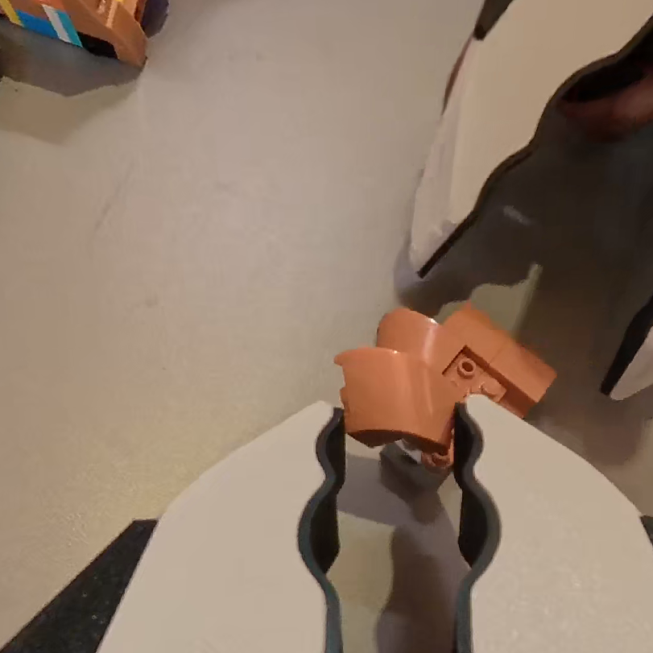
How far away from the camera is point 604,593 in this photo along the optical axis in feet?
0.238

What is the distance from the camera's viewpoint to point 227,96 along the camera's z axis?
22.0 centimetres

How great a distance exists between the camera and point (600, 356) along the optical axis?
0.196 metres

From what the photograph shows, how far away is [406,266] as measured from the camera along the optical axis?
0.200m

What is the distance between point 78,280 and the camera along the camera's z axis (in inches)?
6.95
